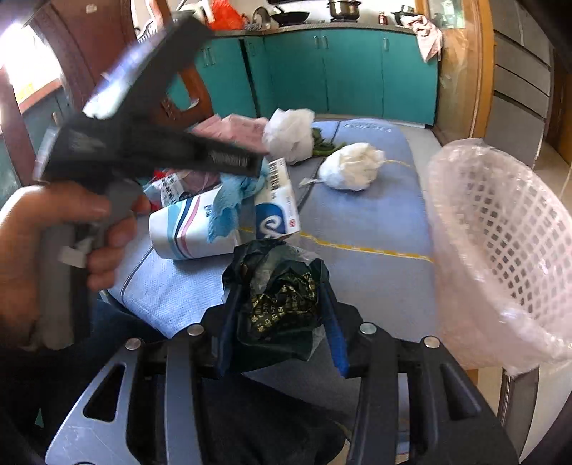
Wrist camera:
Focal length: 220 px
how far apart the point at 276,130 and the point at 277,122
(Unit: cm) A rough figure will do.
around 1 cm

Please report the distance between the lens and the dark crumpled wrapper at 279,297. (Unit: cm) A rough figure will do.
around 11 cm

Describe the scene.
A hand-held gripper with black jaws is over a dark crumpled wrapper on a blue-grey padded surface. Crumpled bags, a striped cylindrical container and other litter lie nearby, with a white perforated basket on the right. Green cabinets topped with cookware stand in the background.

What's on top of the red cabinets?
The cabinets are green; pots and pans are on top.

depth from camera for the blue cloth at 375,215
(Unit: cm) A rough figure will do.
around 21 cm

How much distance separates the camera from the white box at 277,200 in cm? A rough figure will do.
around 20 cm

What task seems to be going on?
Someone seems to be using a hand-held gripper to clear rubbish into a bin.

